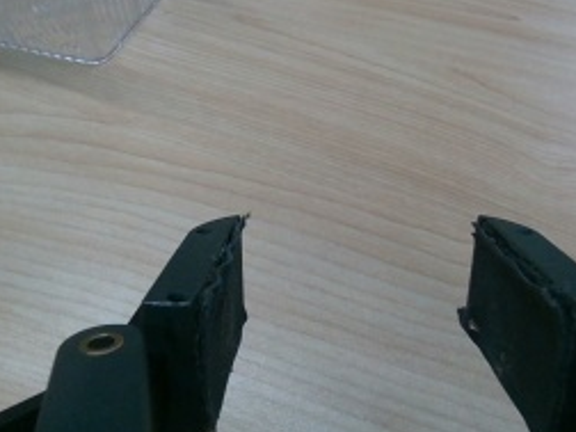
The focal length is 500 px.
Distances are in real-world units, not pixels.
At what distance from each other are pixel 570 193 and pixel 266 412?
0.143 meters

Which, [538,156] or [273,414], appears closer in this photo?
[273,414]

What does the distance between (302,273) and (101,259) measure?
7.0 centimetres

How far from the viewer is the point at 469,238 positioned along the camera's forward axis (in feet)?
0.583

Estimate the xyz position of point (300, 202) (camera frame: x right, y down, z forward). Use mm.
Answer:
(5, -5, 189)

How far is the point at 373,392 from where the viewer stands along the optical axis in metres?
0.147

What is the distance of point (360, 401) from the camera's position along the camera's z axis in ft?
0.476

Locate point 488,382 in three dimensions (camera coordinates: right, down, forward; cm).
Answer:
(6.1, 5.1, 14.7)

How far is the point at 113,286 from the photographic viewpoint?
0.555 feet

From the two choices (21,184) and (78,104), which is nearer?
(21,184)

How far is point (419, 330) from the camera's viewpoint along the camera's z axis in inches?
6.21

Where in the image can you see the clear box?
(24, 1)

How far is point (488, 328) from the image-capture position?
95 millimetres

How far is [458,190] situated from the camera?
191mm

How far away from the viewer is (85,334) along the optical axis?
7.2 centimetres

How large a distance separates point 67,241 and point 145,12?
13.8 centimetres

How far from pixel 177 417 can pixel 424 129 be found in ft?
0.550

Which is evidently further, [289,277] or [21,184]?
[21,184]
